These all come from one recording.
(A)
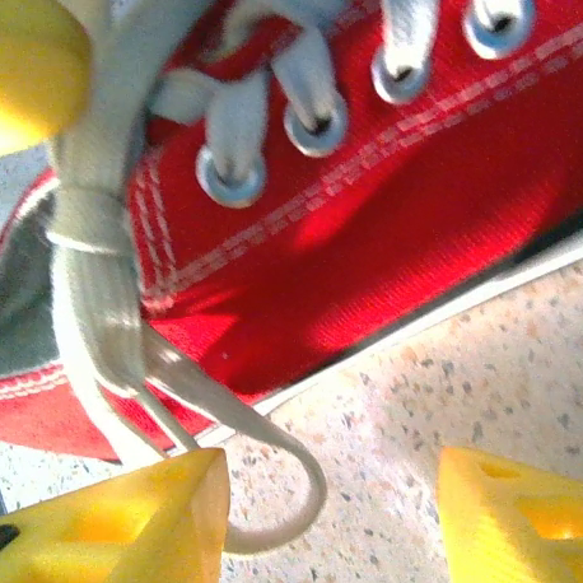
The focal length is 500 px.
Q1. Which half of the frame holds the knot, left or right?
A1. Left

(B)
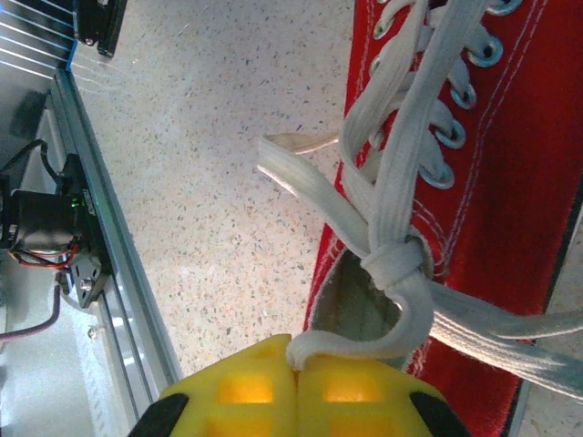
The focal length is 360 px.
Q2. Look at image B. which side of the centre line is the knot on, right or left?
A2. Right

